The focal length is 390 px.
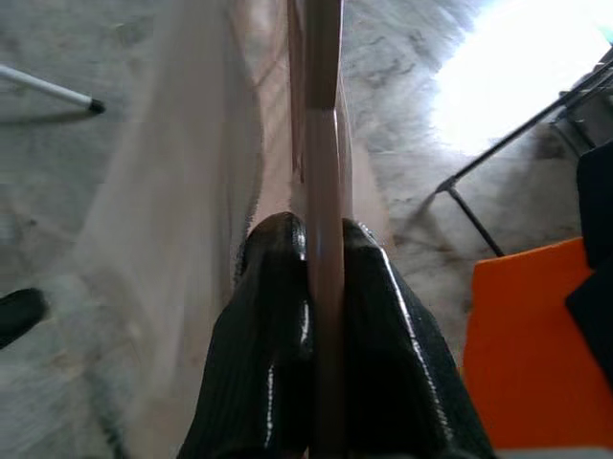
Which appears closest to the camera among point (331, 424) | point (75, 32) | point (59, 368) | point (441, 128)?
point (331, 424)

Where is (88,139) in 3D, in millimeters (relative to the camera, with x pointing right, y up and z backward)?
(-450, 180, -812)

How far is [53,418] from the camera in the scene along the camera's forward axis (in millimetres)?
612

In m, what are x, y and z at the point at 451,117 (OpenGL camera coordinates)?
(0.462, 0.339, -1.217)

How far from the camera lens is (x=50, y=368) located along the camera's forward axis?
635mm

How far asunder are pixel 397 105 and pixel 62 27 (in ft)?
2.847

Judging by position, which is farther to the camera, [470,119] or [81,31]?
[470,119]

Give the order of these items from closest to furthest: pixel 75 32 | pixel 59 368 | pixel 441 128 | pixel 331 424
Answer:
pixel 331 424, pixel 59 368, pixel 75 32, pixel 441 128

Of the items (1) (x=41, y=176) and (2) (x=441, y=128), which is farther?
(2) (x=441, y=128)

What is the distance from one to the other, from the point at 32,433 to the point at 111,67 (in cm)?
73.3

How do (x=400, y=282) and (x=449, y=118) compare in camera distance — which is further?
(x=449, y=118)

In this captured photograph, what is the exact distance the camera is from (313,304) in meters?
0.063

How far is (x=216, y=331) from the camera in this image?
0.061 m

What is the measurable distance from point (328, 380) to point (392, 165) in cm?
102.5

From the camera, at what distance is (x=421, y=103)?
119.3cm

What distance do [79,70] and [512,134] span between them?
3.245 feet

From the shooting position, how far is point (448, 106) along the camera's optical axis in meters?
1.235

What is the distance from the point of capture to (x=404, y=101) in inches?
46.12

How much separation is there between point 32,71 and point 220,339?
101.2cm

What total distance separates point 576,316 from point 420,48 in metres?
1.056

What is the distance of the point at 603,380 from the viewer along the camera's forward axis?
52.2cm

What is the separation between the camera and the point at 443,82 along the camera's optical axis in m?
1.279

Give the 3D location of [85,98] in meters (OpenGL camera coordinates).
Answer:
(-0.451, 0.261, -0.803)
